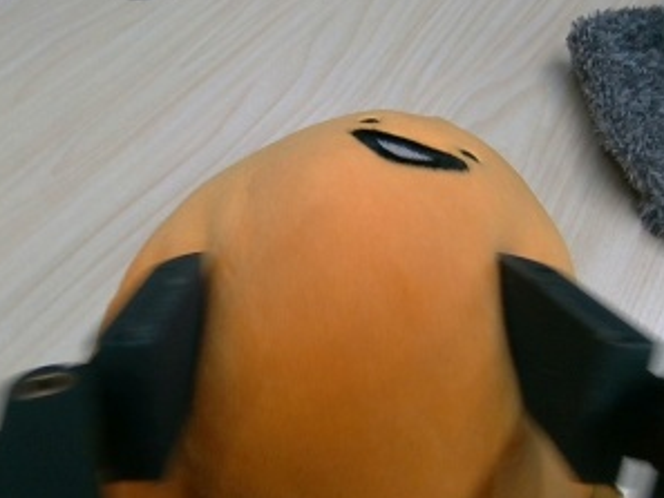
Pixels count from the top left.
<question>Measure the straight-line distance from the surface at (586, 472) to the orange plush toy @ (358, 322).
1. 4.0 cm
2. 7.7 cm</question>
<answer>1</answer>
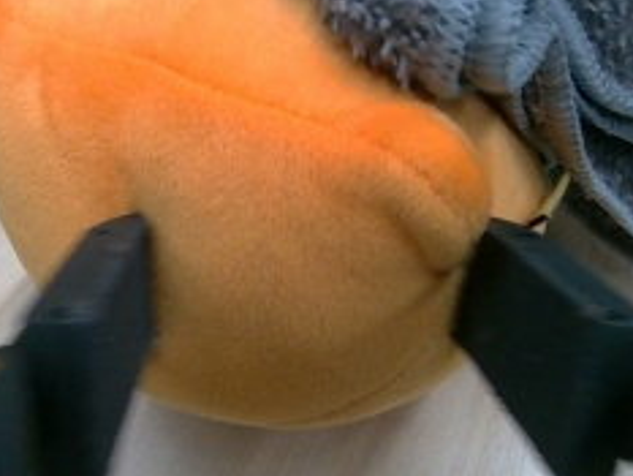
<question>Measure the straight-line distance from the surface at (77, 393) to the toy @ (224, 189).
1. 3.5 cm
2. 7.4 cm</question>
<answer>1</answer>
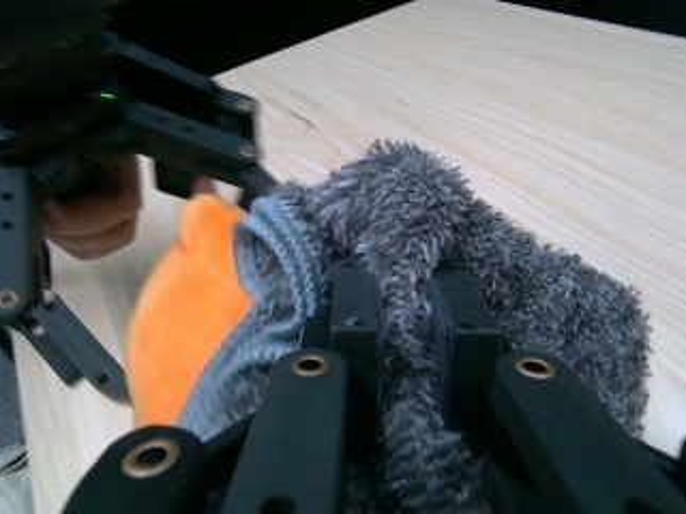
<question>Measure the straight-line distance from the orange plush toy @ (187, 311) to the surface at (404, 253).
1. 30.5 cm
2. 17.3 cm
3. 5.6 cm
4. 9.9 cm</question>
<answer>3</answer>
